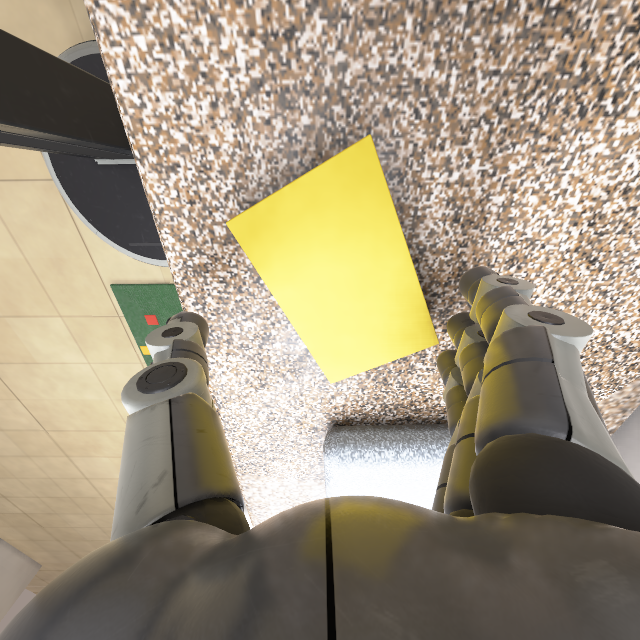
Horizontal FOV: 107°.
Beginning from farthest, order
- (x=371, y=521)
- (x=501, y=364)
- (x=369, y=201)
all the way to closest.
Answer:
(x=369, y=201) > (x=501, y=364) > (x=371, y=521)

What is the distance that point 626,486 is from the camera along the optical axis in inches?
1.36

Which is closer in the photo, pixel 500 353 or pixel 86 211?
pixel 500 353

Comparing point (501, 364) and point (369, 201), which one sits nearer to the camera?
point (501, 364)

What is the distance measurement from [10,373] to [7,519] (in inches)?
93.51

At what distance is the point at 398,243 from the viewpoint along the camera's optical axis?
141 millimetres

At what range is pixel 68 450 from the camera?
1.87 metres

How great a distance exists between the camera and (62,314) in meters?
1.28

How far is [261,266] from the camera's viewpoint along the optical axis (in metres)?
0.15

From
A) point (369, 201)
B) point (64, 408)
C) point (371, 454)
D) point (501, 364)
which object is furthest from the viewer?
point (64, 408)

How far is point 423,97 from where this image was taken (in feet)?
0.43

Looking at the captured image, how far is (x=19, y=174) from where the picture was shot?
97.1cm

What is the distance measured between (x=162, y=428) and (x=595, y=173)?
266mm

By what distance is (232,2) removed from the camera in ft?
0.38

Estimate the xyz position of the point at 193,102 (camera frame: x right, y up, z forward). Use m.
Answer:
(-0.072, 0.124, 0.134)

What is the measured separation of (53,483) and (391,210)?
348.0 centimetres

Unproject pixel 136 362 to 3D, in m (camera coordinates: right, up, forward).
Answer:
(-1.118, -0.259, 1.439)

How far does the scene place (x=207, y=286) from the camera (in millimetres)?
187

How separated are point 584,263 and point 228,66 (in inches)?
10.54

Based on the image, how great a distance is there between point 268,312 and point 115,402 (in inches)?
79.99

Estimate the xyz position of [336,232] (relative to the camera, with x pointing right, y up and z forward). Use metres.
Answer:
(0.010, 0.051, 0.138)

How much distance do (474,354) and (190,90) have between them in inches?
8.20

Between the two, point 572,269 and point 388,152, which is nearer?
point 388,152
